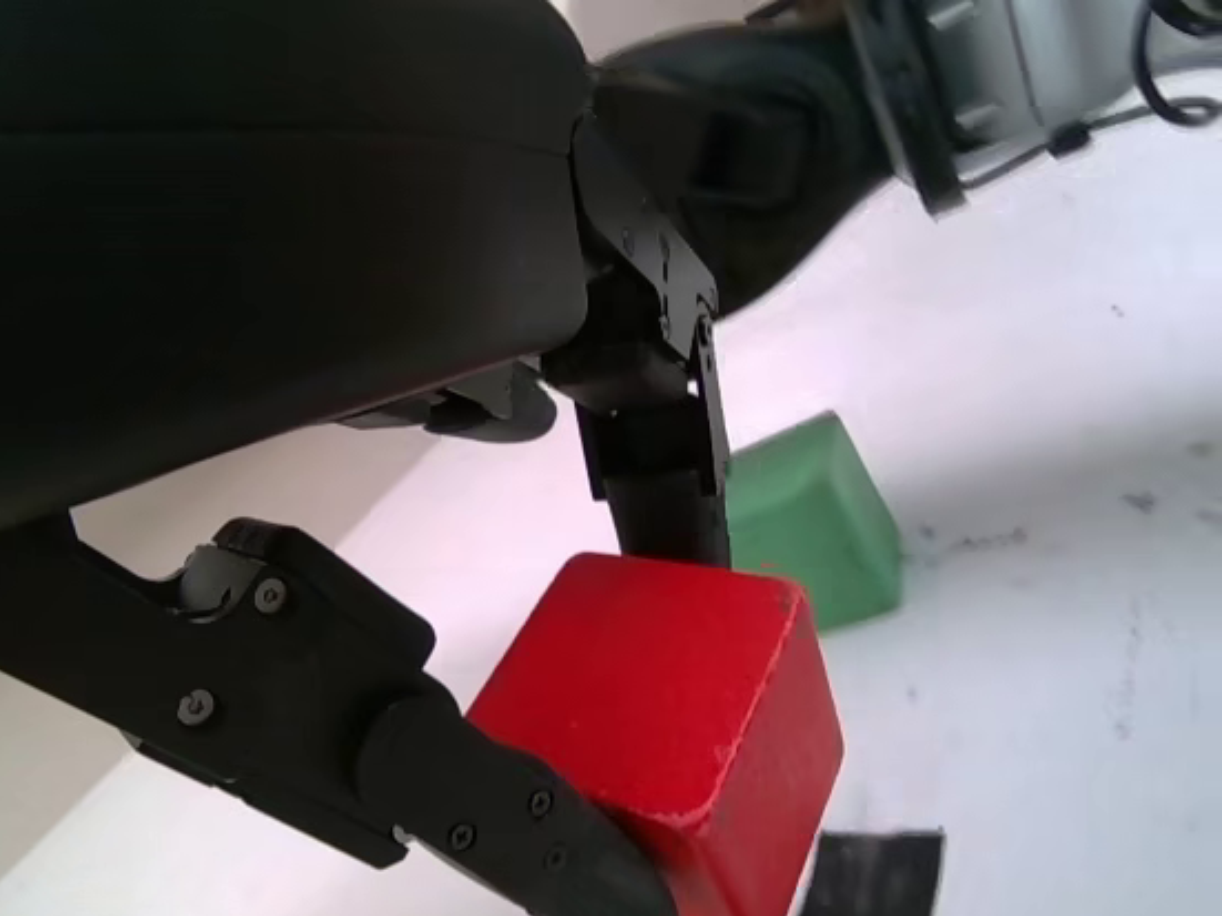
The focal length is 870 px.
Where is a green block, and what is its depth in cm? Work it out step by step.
Pixel: (810, 520)
Edge pixels: (766, 439), (851, 623)
Size in pixels = sqrt((851 - 766)^2 + (623 - 439)^2) = 203 px
Real size: about 6.3 cm
Depth = focal length * real size / size in pixels = 870 * 6.3 / 203 = 27.0 cm
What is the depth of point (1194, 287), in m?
0.302
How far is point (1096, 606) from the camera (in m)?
0.213
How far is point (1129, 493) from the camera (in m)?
0.238
